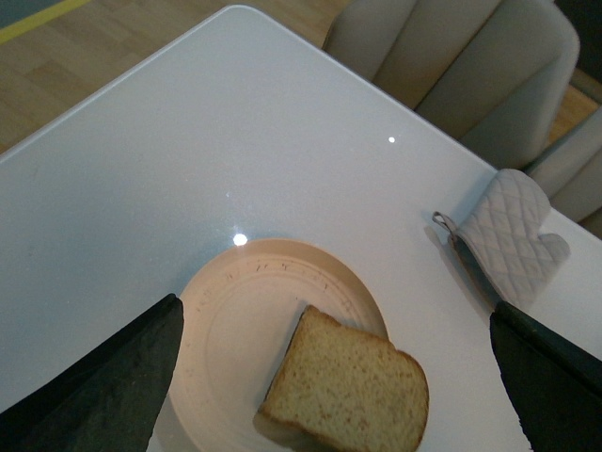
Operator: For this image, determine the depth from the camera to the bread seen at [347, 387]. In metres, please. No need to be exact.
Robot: roughly 0.34 metres
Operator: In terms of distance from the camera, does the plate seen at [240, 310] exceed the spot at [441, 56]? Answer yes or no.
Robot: no
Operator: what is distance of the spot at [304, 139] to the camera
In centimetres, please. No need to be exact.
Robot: roughly 54 centimetres
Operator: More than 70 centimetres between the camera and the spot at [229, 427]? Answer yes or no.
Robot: no
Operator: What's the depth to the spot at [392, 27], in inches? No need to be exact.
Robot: roughly 28 inches
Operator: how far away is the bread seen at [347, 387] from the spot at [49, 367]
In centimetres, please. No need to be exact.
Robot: roughly 25 centimetres
